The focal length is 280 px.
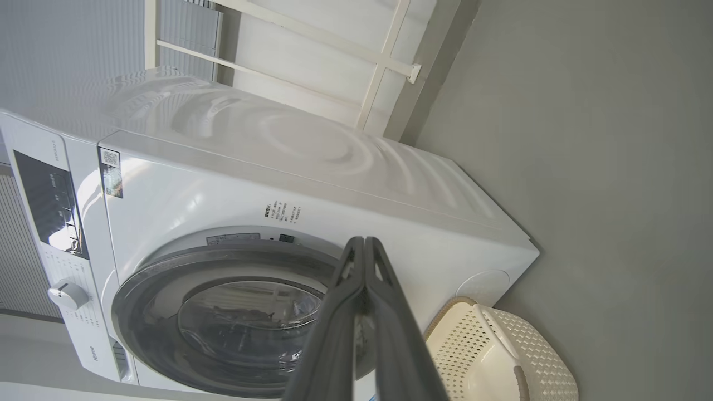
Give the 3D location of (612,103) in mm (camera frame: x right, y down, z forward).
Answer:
(389, -148, 399)

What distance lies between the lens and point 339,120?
3.596 feet

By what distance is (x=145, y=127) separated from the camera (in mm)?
348

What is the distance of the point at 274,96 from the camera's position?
1.02 m

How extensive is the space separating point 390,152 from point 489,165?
0.808ft

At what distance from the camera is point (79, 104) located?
336 millimetres

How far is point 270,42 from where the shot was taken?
0.94 metres

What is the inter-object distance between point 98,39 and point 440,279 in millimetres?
1212

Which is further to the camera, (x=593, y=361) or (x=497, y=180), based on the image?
(x=497, y=180)

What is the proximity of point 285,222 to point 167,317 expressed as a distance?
285 millimetres

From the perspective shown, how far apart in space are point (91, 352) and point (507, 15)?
47.53 inches

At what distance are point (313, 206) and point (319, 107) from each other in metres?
0.81

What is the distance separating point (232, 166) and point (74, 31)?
3.219ft

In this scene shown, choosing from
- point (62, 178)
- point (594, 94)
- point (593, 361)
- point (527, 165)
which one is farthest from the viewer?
point (527, 165)

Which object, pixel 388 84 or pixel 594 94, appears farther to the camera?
pixel 388 84

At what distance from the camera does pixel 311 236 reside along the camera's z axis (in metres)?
0.38

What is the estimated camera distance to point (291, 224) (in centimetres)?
36.8

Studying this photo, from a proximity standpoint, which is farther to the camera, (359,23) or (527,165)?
(359,23)

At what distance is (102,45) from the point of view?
0.81 meters

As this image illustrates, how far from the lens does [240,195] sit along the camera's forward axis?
0.34 metres

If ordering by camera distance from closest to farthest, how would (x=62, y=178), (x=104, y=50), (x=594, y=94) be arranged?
(x=62, y=178) < (x=594, y=94) < (x=104, y=50)

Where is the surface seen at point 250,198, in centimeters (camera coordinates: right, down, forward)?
(-13.8, -0.2, 34.5)

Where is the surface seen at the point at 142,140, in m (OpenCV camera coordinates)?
(-0.265, -0.074, 0.323)
